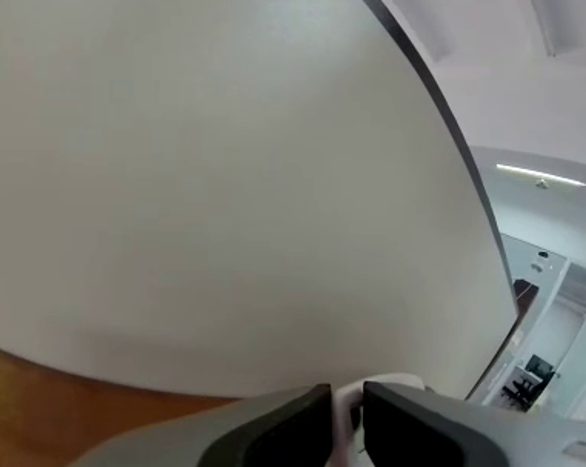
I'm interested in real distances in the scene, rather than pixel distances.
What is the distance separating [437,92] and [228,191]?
0.160m

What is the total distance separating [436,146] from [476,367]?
0.639 meters

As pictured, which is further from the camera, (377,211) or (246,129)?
(377,211)

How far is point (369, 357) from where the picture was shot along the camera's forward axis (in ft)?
0.618

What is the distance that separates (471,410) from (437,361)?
309mm

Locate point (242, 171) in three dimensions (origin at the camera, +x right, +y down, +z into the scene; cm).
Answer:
(-2.4, -2.9, 11.0)

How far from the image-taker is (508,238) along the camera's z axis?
2.462 metres

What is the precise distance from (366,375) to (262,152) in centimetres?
21.6

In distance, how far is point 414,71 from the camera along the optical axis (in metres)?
0.130

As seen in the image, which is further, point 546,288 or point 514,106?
point 546,288

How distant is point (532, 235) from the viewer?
211.1cm

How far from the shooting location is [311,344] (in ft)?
0.504

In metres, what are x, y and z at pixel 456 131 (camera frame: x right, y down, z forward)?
(0.129, -0.092, 0.159)

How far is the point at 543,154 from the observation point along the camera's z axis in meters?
1.010

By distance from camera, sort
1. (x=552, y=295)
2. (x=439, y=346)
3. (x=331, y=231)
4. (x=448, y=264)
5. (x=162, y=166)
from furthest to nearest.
(x=552, y=295) > (x=439, y=346) > (x=448, y=264) > (x=331, y=231) > (x=162, y=166)

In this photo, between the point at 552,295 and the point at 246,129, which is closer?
the point at 246,129

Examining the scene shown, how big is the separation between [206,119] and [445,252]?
0.219m

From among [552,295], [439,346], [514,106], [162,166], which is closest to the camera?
[162,166]

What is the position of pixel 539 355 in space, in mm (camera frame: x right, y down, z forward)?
(3495, 1686, 1849)

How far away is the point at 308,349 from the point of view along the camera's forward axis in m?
0.154

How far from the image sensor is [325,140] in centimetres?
12.2

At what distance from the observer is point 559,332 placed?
172.1 centimetres

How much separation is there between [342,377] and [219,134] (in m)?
0.202
